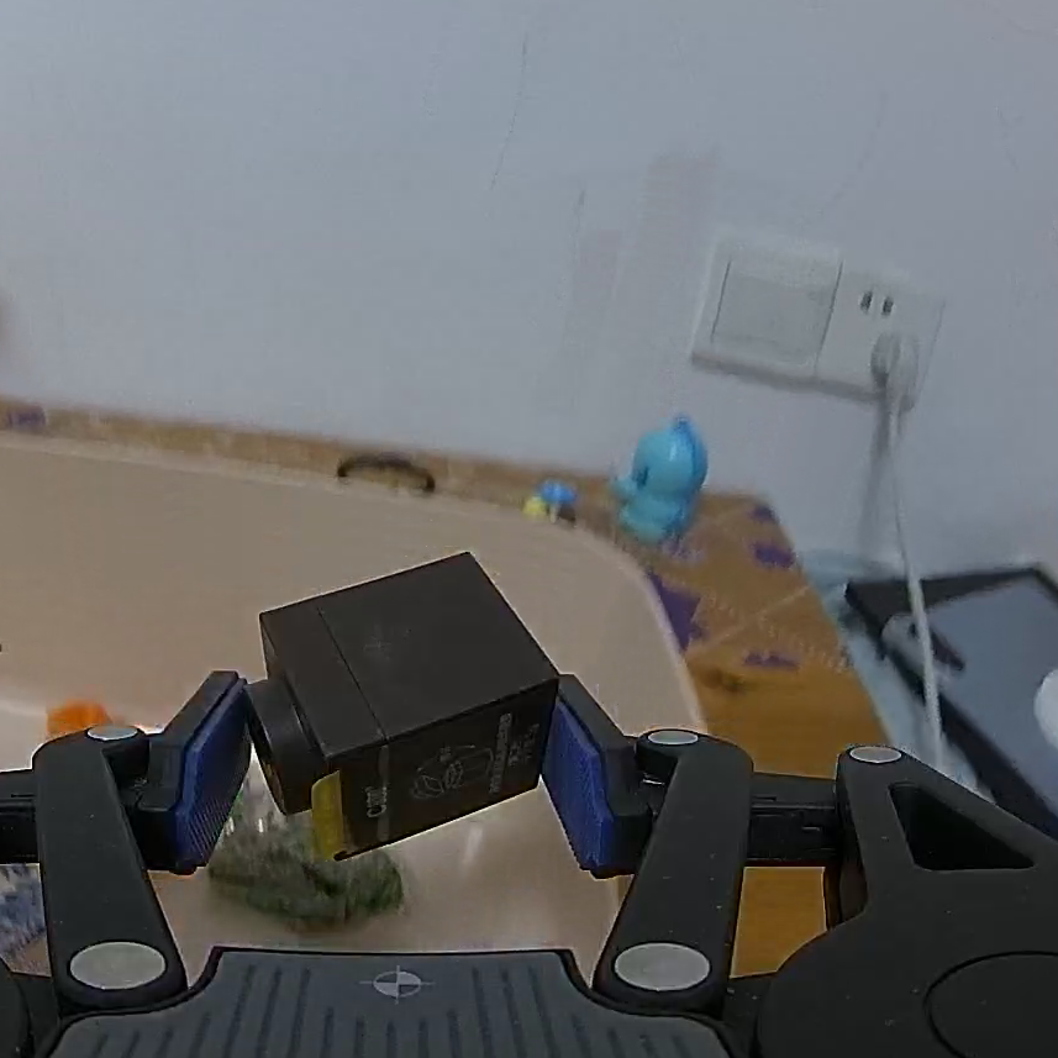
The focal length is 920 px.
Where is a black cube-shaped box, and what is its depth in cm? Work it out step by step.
Pixel: (404, 706)
Edges: (260, 748), (548, 659)
Size in pixels = sqrt((548 - 260)^2 + (748 - 659)^2) = 301 px
True size: about 4.2 cm
Depth = focal length * true size / size in pixels = 920 * 4.2 / 301 = 12.8 cm
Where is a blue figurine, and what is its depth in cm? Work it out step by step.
Pixel: (672, 461)
Edges: (632, 459), (695, 499)
Size in pixels = sqrt((695 - 632)^2 + (499 - 459)^2) = 75 px
True size: about 4.5 cm
Depth = focal length * true size / size in pixels = 920 * 4.5 / 75 = 55.2 cm
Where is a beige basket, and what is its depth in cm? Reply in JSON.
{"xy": [124, 578], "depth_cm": 30.5}
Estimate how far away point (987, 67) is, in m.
0.46
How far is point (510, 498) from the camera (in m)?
0.57
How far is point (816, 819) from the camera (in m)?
0.09
